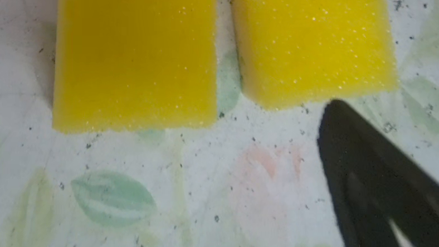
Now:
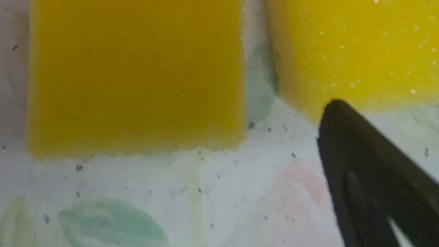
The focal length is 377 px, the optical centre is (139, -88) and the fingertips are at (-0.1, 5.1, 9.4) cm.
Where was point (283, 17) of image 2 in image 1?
[246, 30]
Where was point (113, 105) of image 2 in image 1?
[119, 93]
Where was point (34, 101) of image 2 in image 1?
[60, 92]
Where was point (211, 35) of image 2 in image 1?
[192, 43]
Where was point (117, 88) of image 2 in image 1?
[122, 81]
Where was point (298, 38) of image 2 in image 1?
[257, 46]
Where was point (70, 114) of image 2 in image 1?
[88, 100]
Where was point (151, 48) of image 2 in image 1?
[148, 51]
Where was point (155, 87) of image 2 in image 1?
[151, 81]
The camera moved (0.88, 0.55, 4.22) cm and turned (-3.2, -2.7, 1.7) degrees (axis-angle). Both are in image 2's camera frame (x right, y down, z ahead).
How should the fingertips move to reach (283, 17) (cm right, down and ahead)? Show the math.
Same point in image 1: (246, 30)
Lens distortion: small
Without the rotation = (246, 30) rotated by (3.2, 2.7, -1.7) degrees = (267, 5)
Disparity in x = 267 - 283 = -16 px
Pixels from centre = 267 - 139 = 128 px
Depth = (focal length * move right - pixels from centre * move ahead) / disparity = (377 * 0.88 - 128 * 4.22) / (-16) = (331.76 - 540.16) / (-16) = -208.4 / (-16) = 13.0 cm
Right of the camera ≈ 5.0 cm
Down from the camera ≈ 3.4 cm
Offset = (right, down, depth) - fingertips = (5.0, 3.4, 13.0) - (-0.1, 5.1, 9.4) = (5.1, -1.7, 3.6) cm
Between the fingers? no
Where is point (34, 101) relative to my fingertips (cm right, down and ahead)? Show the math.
Same point in image 1: (60, 92)
Lens distortion: small
Without the rotation = (60, 92) rotated by (3.2, 2.7, -1.7) degrees = (85, 67)
Disparity in x = 85 - 34 = 51 px
Pixels from centre = 85 - 139 = -54 px
Depth = (focal length * move right - pixels from centre * move ahead) / disparity = (377 * 0.88 - (-54) * 4.22) / 51 = (331.76 - (-227.88)) / 51 = 559.64 / 51 = 11.0 cm
Right of the camera ≈ -3.1 cm
Down from the camera ≈ 5.2 cm
Offset = (right, down, depth) - fingertips = (-3.1, 5.2, 11.0) - (-0.1, 5.1, 9.4) = (-3.0, 0.1, 1.6) cm
Between the fingers? maybe
